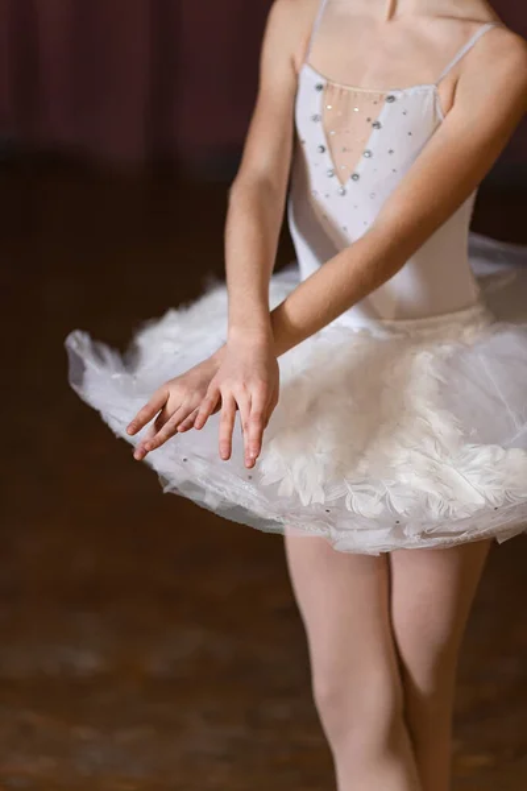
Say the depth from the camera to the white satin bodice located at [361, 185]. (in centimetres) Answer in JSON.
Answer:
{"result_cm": 227.6}
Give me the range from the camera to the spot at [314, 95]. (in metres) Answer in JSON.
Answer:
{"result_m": 2.274}
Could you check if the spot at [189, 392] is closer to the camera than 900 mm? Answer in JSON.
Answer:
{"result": false}
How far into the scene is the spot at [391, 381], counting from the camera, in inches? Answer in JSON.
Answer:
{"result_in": 86.6}
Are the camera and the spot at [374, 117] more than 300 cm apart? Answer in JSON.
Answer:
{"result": false}
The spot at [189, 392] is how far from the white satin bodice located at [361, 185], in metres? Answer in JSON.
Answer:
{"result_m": 0.390}
